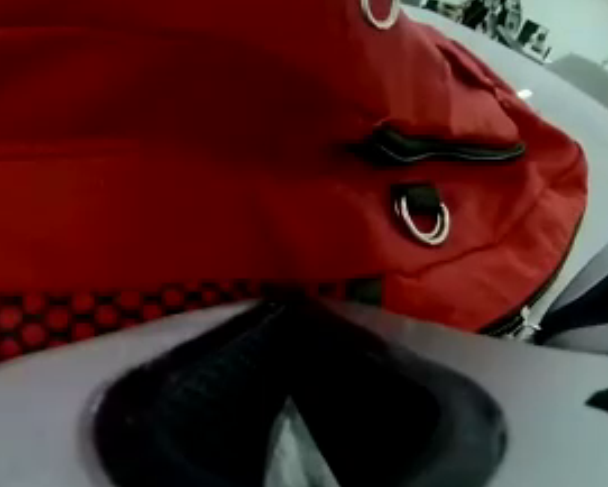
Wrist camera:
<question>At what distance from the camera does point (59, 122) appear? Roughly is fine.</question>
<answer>Estimated at 7 centimetres.</answer>
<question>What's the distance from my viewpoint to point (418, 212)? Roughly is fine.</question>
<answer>The depth is 15 centimetres.</answer>
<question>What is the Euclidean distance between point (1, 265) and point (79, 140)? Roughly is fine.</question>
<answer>About 4 centimetres.</answer>
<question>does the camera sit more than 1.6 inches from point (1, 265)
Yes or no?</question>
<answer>Yes</answer>
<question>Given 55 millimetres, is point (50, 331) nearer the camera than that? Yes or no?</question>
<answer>No</answer>
